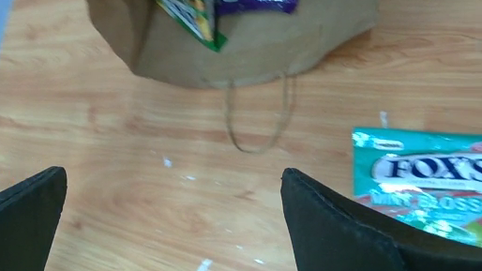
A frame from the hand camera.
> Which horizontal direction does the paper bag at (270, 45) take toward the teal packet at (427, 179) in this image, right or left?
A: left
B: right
B
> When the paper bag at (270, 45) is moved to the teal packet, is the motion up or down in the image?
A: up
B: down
B
